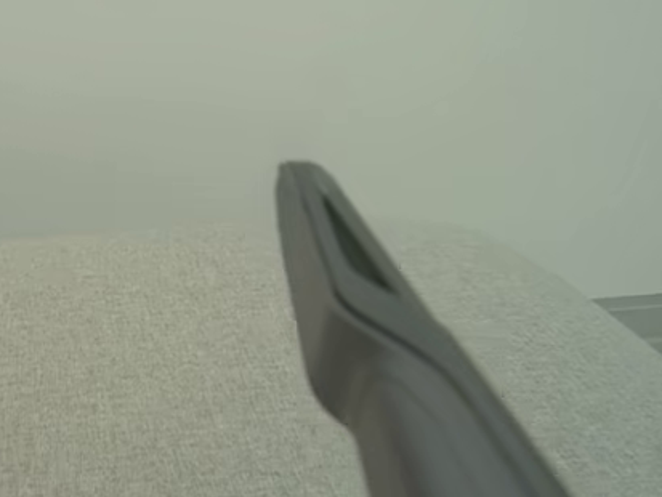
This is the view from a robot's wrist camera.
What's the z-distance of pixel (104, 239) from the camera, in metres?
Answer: 0.504 metres
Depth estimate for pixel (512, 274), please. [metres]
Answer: 0.528 metres
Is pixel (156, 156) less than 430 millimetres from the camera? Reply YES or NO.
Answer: NO
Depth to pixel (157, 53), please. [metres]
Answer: 0.750 metres
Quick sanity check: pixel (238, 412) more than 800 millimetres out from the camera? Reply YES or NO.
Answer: NO
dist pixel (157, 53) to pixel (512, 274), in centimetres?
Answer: 39.8 centimetres
